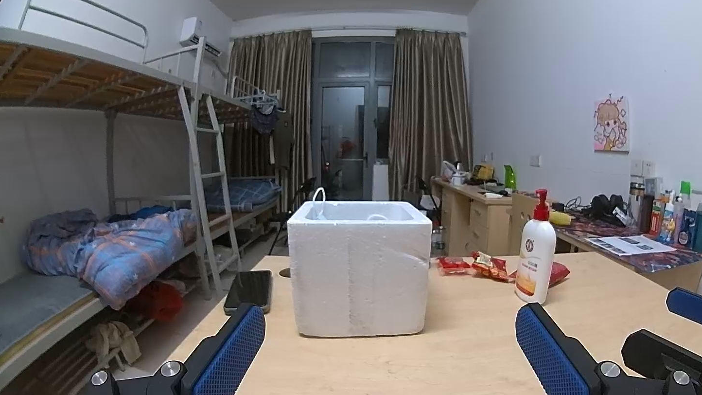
Where is the white foam box at <359, 261> relative to the lotion bottle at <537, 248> in the image, left or right?
left

Is the white foam box at <359, 261> thinner than 40 cm in width? Answer yes or no.
Yes.

State whether the phone lies to the right or left of the lotion bottle as seen in the image.
left

